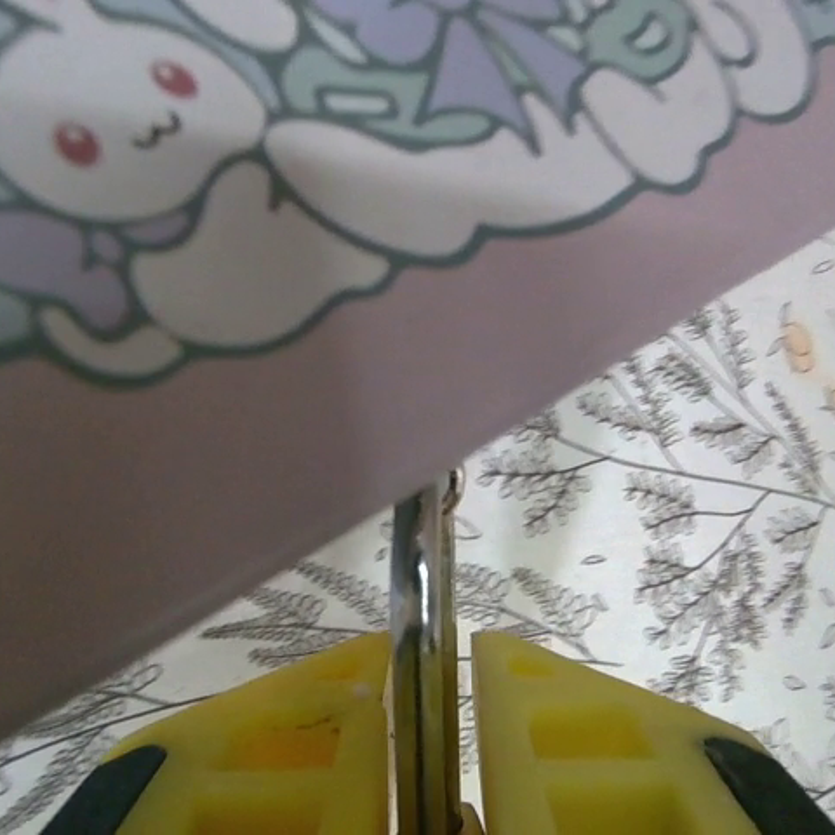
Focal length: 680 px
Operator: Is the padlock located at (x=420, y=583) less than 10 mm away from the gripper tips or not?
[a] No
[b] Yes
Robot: a
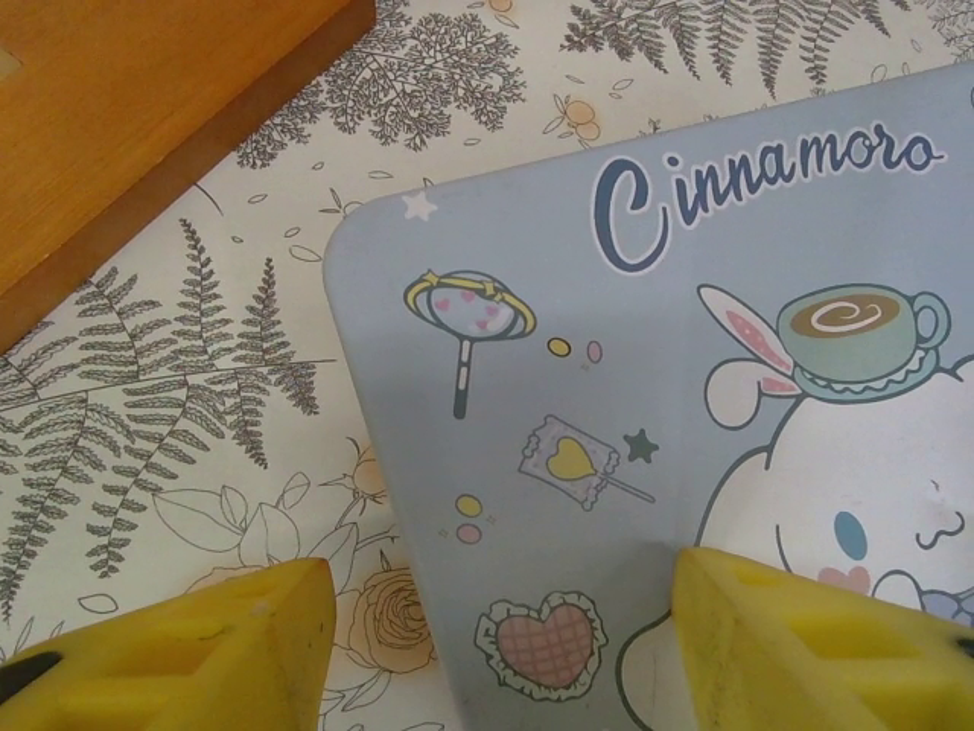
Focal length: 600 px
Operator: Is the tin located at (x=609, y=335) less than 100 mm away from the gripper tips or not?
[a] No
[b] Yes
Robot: b
